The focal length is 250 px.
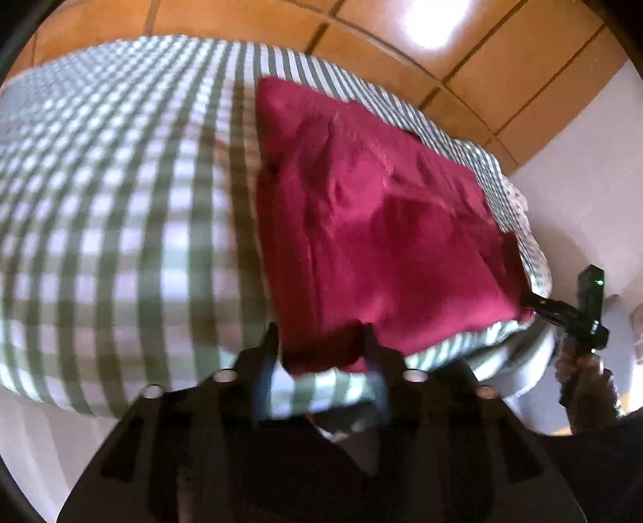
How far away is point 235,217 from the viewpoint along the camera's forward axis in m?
0.176

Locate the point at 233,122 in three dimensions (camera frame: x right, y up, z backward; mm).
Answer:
(-101, 167, -229)

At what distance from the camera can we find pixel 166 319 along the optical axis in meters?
0.122

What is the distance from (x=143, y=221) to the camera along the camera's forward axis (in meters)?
0.138

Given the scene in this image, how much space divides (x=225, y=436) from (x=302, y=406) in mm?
114

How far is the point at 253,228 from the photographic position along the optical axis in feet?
0.586

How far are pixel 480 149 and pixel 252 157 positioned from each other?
2.937 feet

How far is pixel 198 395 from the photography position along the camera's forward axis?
71mm

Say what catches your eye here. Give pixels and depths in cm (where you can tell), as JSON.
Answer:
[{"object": "white wall", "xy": [583, 193]}, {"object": "green-and-white checked bed cover", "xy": [121, 225], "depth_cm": 12.8}, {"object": "dark red garment", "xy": [382, 225]}]

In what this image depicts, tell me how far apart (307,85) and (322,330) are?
17.06 inches

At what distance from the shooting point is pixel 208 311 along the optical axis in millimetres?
137

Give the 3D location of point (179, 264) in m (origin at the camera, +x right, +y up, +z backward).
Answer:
(-0.091, 0.004, -0.139)

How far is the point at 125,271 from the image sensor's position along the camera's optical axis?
0.392 ft

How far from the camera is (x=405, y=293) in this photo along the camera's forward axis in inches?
6.78

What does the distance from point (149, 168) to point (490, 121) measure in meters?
1.073

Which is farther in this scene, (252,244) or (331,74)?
(331,74)

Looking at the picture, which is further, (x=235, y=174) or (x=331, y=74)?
(x=331, y=74)

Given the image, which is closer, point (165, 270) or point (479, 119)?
point (165, 270)
